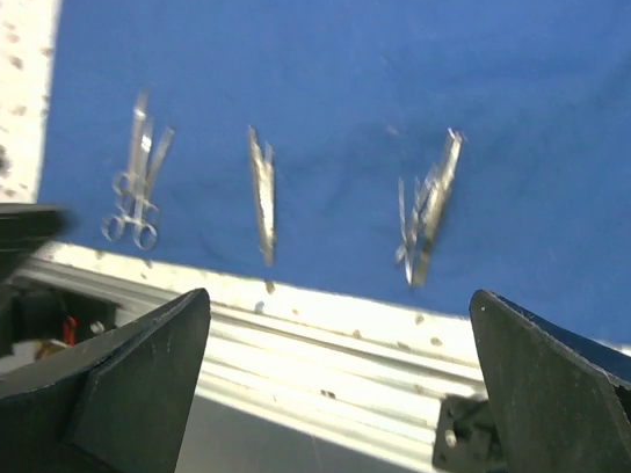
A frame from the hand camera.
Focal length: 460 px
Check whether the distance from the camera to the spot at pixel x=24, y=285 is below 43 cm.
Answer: No.
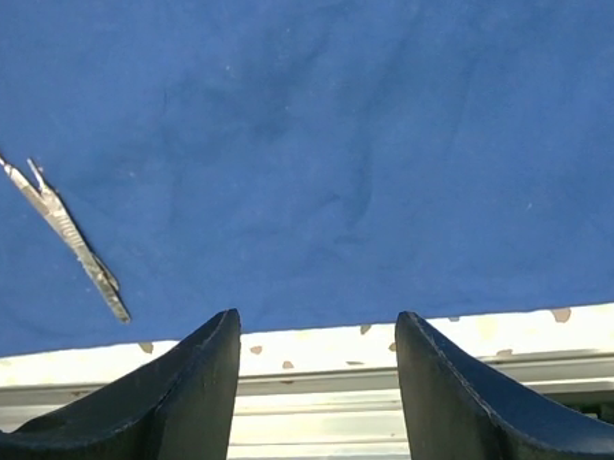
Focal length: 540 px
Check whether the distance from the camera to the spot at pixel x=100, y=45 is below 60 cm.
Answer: Yes.
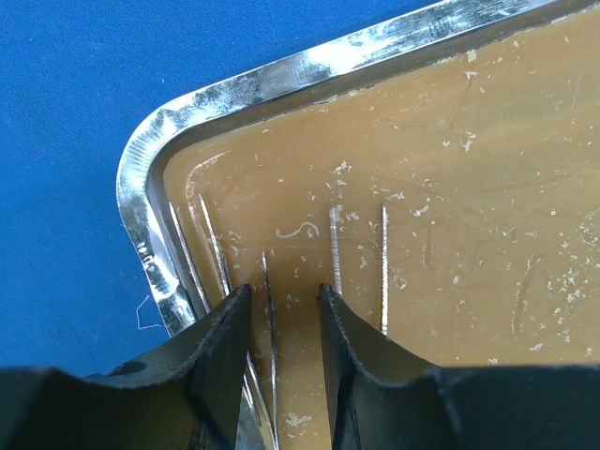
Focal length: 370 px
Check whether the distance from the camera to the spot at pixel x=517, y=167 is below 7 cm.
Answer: No.
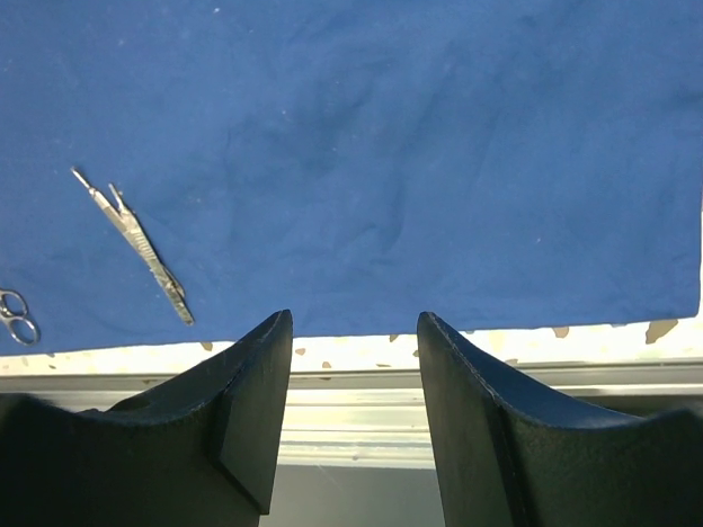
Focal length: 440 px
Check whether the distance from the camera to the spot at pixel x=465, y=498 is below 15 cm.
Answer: Yes.
